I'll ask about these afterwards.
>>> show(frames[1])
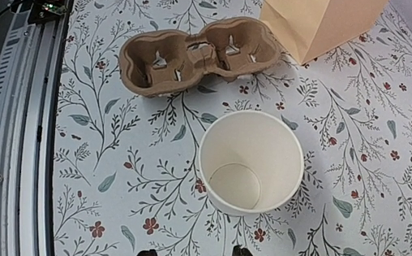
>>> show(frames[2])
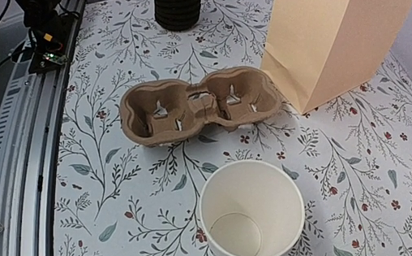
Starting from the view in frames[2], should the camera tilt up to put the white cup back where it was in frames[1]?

No

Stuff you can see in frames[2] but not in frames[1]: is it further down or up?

Up

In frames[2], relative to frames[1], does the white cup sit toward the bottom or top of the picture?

Bottom

